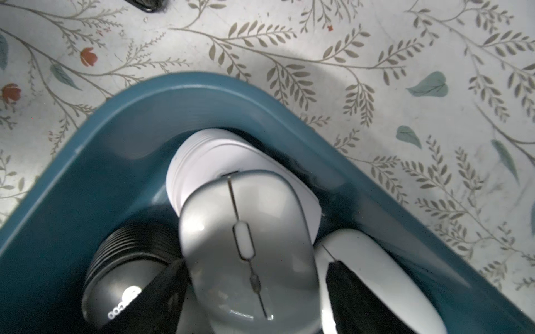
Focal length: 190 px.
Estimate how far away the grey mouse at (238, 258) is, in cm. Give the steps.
Real size ≈ 6.0 cm
Edges: (188, 267), (312, 247)
Apparent size = √((312 - 188)² + (267 - 247)²) = 126 px
Distance from the camera = focal length · real size / apparent size = 190 · 6.0 / 126 = 9.0 cm
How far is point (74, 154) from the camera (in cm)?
6.2
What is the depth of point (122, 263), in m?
0.095
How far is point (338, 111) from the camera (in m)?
0.137
